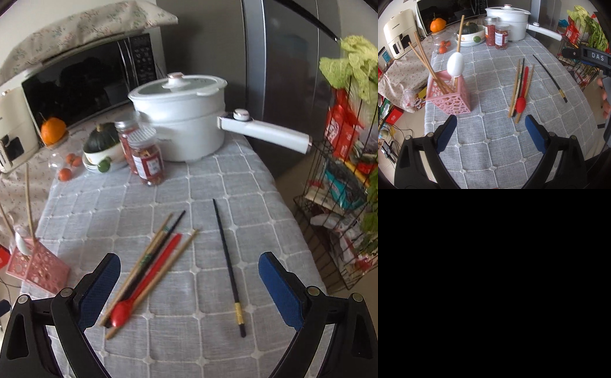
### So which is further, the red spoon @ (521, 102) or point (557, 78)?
Point (557, 78).

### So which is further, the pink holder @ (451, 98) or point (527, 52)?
Point (527, 52).

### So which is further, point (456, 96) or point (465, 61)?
Point (465, 61).

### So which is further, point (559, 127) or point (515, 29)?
Point (515, 29).

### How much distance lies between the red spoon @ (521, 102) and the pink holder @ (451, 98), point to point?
About 16.3 cm.

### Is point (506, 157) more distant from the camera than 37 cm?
No.

